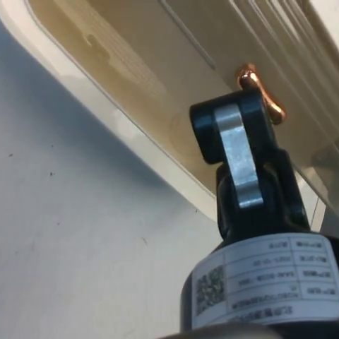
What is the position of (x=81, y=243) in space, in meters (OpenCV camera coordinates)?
(-0.105, 0.088, 0.518)

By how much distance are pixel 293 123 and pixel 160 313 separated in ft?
1.22

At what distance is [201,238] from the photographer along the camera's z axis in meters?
0.58

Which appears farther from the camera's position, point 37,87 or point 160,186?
point 160,186

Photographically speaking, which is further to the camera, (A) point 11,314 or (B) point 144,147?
(A) point 11,314

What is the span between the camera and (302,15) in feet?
0.79

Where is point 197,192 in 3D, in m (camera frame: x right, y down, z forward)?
(0.026, 0.022, 0.404)

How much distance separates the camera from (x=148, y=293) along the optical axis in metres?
0.57

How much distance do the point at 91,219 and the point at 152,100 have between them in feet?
0.52

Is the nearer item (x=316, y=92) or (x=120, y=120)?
(x=316, y=92)

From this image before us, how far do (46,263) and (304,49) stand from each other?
382 millimetres

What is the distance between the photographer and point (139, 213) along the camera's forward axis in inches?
21.07

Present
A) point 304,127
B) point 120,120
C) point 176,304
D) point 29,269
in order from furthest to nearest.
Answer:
point 176,304 > point 29,269 > point 120,120 > point 304,127

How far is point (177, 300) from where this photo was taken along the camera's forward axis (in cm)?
59.3

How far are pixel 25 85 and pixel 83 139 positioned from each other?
0.265 feet

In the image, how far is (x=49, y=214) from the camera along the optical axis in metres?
0.49

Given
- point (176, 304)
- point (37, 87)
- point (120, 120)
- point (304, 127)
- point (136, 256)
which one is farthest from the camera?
point (176, 304)

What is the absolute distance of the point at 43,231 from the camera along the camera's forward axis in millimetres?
497

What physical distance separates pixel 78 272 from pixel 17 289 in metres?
0.07

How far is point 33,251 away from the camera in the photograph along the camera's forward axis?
49.9 cm

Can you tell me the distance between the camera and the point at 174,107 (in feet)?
1.64

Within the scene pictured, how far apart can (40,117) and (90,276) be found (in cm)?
20.4

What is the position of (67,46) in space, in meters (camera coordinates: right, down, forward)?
(-0.075, -0.091, 0.326)
